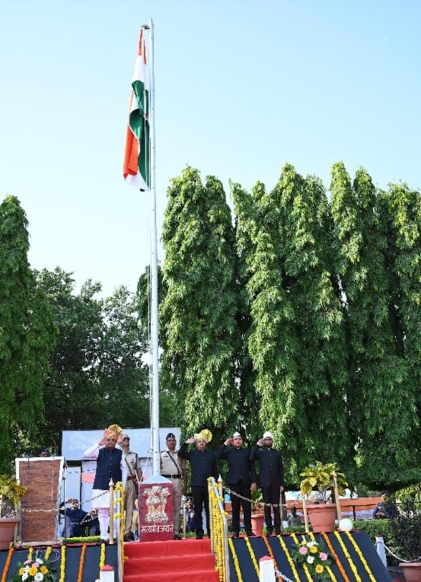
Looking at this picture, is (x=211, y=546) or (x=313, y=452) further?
(x=313, y=452)

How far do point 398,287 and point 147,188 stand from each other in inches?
348

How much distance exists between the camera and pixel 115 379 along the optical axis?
25.9 m

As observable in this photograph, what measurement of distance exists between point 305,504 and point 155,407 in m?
2.66

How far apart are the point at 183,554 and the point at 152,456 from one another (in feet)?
5.42

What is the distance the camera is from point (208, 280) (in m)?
17.8

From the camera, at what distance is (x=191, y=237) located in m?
17.8

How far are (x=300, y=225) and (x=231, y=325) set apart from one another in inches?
132

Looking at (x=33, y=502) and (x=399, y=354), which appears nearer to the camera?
(x=33, y=502)

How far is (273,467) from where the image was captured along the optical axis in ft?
32.3

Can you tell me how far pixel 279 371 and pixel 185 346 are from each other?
8.84 ft

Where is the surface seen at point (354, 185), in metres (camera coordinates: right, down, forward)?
(4.14, -3.02, 18.39)

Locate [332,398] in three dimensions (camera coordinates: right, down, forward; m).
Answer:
(3.20, 2.83, 16.83)

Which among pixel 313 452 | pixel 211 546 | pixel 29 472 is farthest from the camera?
pixel 313 452

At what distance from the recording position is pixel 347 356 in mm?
17078

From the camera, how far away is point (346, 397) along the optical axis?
1711cm

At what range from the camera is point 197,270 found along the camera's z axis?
17.7 m

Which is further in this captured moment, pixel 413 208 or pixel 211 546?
pixel 413 208

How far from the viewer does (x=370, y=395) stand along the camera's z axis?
1652 centimetres

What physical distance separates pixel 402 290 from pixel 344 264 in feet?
5.67

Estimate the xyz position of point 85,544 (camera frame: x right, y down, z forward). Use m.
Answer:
(-1.54, 3.14, 7.91)

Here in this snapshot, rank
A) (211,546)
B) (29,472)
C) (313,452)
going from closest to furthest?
(211,546), (29,472), (313,452)

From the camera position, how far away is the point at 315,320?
55.6 feet
